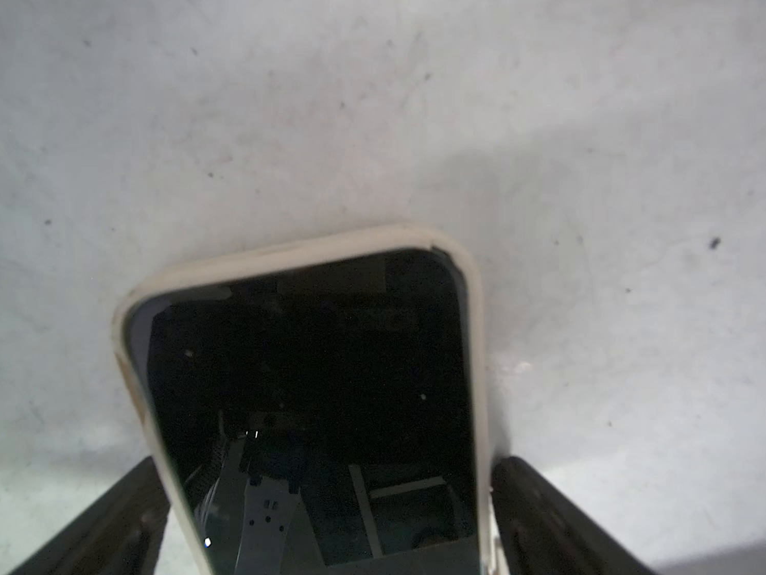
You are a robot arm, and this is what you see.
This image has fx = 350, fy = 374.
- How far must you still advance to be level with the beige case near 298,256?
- approx. 0.5cm
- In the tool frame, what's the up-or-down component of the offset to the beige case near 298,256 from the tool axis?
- 5.9cm up
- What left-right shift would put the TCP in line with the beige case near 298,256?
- 0.8cm to the left
